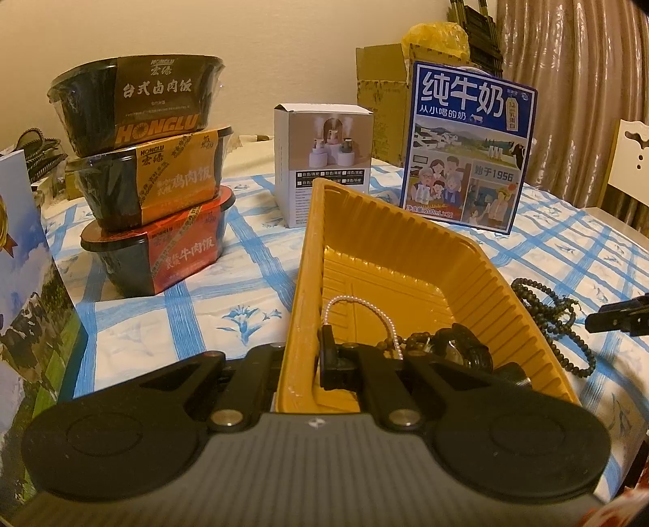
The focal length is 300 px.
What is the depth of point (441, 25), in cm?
104.9
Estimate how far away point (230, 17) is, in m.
0.85
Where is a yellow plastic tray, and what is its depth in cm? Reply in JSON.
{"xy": [426, 275], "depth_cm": 34.3}
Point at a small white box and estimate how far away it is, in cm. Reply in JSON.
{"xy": [319, 140], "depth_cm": 41.8}
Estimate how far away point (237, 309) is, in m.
0.30
